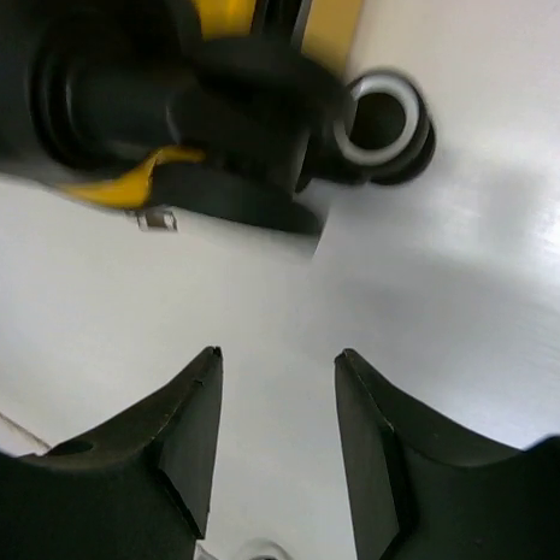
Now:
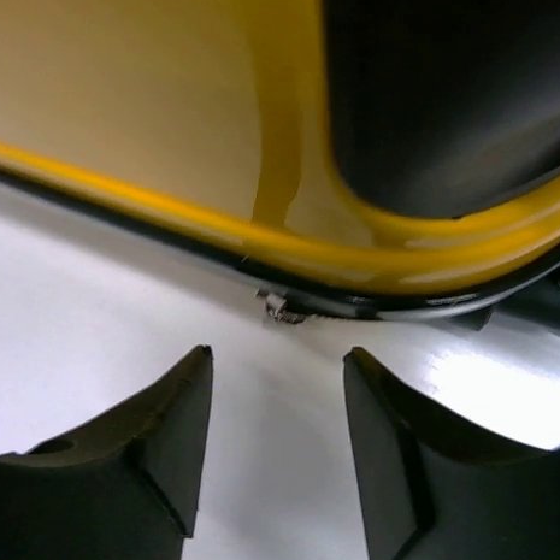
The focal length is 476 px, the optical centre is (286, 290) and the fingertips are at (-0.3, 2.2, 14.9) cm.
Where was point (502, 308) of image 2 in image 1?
[316, 175]
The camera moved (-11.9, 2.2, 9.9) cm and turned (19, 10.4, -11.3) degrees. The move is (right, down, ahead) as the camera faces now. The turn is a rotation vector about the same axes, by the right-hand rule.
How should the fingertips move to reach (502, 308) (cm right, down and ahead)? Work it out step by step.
Same point in image 1: (316, 175)
Lens distortion: small
With the camera's turn undone = (316, 175) rotated by (-19, -10.4, 11.3) degrees = (235, 334)
Disparity in x = 235 - 502 = -267 px
Pixels from centre = 235 - 286 = -51 px
Depth = (focal length * move right - pixels from centre * move ahead) / disparity = (476 * (-11.9) - (-51) * 9.9) / (-267) = (-5664.4 - (-504.9)) / (-267) = -5159.5 / (-267) = 19.3 cm
Right of the camera = (x - centre x) * depth / focal length = (502 - 286) * 19.3 / 476 = 8.8 cm
Down from the camera = (y - centre y) * depth / focal length = (308 - 290) * 19.3 / 476 = 0.7 cm
Offset = (right, down, depth) - fingertips = (8.8, 0.7, 19.3) - (-0.3, 2.2, 14.9) = (9.1, -1.5, 4.4) cm
Between the fingers? no
